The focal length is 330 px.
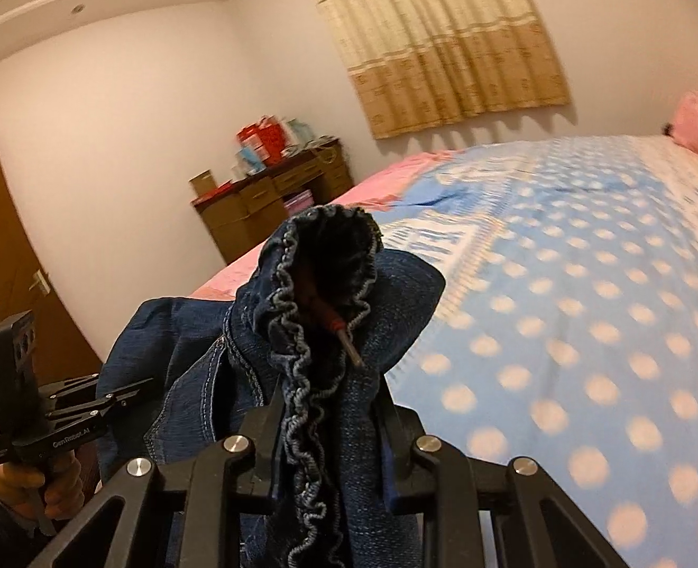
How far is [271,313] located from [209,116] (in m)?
2.760

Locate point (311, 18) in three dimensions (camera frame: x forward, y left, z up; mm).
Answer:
(1966, 253, 2172)

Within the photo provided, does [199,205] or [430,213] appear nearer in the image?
[430,213]

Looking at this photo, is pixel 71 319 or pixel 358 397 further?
pixel 71 319

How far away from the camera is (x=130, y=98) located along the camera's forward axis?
1698 mm

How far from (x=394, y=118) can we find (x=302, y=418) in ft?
8.040

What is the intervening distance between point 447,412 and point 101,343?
2244mm

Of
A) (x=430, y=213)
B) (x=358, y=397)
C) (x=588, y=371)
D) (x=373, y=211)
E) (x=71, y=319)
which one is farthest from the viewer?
(x=71, y=319)

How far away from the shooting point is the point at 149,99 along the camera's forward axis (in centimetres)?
181.7

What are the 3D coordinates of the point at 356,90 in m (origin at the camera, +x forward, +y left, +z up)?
(2.170, -0.078, 1.484)

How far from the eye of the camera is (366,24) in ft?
5.847

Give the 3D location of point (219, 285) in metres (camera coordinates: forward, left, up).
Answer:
(0.723, 0.306, -0.002)

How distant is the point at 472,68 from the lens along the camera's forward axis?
1635 mm

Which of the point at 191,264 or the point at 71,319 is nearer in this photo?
the point at 71,319

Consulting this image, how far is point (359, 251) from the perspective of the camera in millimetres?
113

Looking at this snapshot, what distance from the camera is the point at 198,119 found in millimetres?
2148

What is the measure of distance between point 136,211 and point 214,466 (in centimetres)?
235.7

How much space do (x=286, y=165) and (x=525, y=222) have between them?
1959 millimetres

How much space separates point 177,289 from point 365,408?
2.374 metres

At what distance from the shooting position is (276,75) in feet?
8.100

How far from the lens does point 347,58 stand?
2.031 metres

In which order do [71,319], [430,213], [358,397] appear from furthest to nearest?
[71,319] → [430,213] → [358,397]

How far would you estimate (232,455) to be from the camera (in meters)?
0.068
